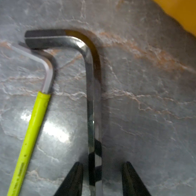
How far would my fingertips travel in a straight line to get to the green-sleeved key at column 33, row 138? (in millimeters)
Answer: 57 mm in a straight line.
